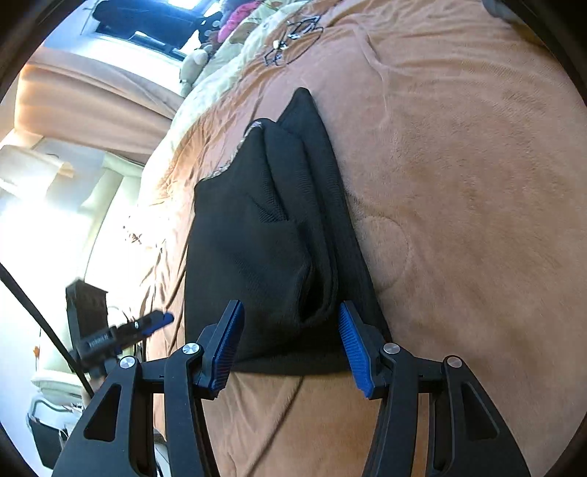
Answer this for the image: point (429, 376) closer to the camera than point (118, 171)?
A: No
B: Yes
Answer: B
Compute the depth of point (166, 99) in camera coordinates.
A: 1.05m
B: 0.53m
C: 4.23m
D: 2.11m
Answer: A
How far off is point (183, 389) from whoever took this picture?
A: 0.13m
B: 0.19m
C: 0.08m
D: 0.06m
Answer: D
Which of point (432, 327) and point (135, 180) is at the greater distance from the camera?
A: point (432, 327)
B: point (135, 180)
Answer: B
